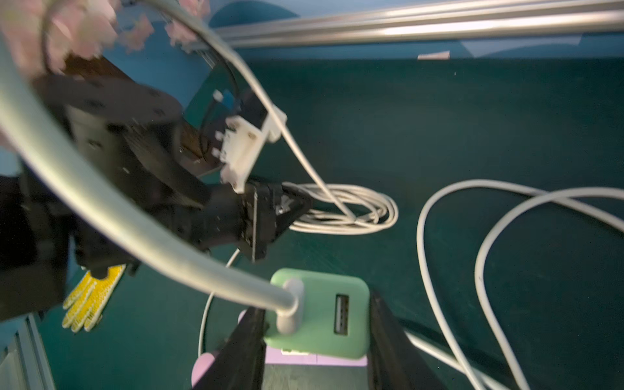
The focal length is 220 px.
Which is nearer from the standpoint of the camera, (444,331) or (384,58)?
(444,331)

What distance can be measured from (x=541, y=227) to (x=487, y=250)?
5.6cm

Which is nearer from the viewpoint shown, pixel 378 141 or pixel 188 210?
pixel 188 210

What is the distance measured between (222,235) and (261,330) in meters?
0.14

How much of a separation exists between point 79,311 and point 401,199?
0.63 m

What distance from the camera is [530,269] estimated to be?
0.697ft

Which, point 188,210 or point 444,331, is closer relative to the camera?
point 188,210

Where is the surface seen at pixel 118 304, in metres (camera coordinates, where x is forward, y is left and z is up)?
(0.404, 0.358, -0.211)

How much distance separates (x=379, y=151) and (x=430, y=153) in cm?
6.8

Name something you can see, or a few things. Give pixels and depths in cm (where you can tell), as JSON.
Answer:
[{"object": "white lead", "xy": [135, 233]}, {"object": "green charger", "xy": [354, 304], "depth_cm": 8.2}]

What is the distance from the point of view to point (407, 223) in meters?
0.27

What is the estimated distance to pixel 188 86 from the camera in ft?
1.98

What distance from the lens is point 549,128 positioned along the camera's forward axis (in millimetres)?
255

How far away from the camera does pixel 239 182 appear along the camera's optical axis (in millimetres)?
204

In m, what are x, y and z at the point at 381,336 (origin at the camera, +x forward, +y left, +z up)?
(0.076, -0.024, -0.050)

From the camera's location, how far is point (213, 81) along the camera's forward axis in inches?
24.14

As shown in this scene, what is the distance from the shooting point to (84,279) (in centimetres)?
46.0

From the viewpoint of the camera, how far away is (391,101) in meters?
0.36
